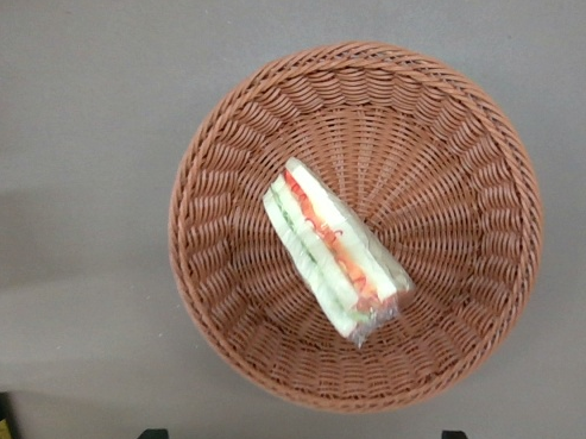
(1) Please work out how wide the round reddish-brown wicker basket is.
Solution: Approximately 287mm.
